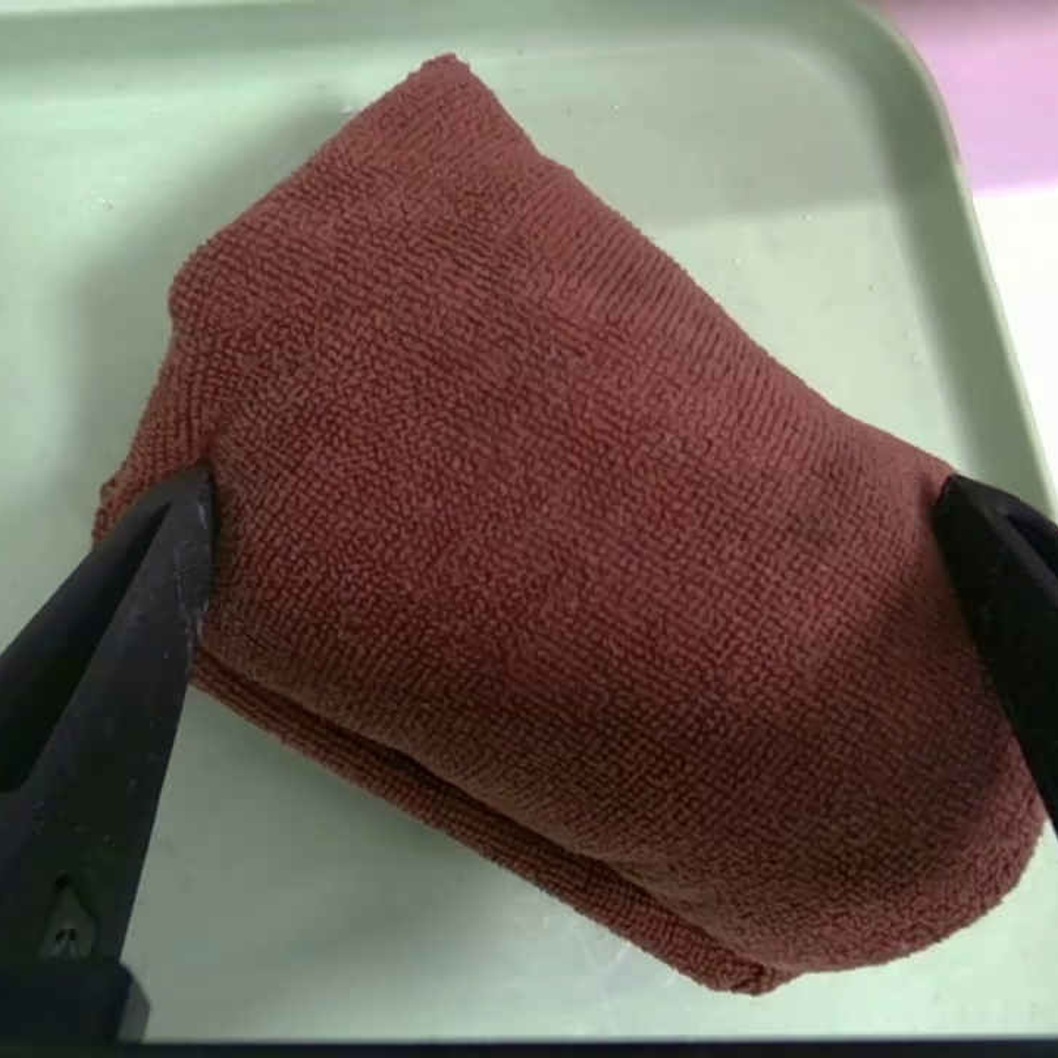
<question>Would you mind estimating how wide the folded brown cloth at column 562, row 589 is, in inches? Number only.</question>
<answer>3.1</answer>
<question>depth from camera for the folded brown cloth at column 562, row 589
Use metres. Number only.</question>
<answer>0.106</answer>
